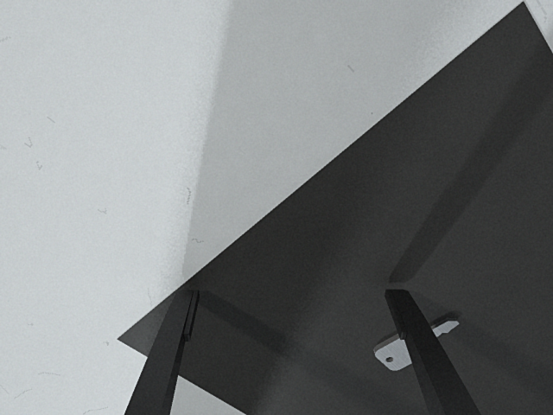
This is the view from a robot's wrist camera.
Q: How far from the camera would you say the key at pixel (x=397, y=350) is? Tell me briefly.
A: Roughly 197mm.
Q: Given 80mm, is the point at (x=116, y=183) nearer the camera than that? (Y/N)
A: N
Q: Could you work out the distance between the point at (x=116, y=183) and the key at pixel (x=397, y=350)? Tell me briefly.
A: Around 152mm, point to point.
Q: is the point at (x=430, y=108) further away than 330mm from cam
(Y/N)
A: N
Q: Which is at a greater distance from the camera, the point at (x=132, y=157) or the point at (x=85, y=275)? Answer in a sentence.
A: The point at (x=85, y=275) is further.
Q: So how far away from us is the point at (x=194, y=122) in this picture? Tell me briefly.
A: Maybe 140mm.
